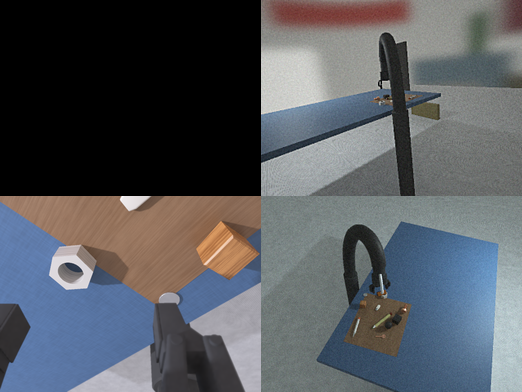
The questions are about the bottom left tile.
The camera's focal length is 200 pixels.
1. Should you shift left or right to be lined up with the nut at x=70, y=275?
left
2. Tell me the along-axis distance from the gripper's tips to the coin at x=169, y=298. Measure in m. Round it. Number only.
0.10
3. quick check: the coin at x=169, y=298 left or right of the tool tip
right
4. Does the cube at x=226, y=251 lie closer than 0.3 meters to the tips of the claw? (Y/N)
Y
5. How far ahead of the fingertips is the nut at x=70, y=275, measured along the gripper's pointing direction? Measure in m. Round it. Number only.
0.10
